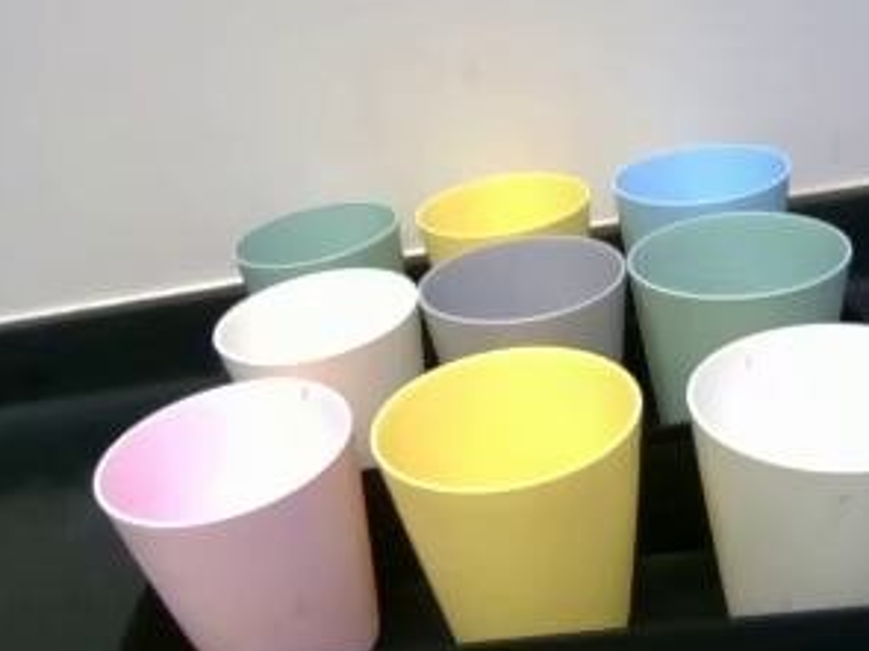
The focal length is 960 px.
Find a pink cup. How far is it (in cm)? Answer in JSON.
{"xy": [225, 484], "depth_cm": 31.8}
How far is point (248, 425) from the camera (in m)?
0.319
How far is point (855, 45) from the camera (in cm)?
43.6
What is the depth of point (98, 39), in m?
0.450
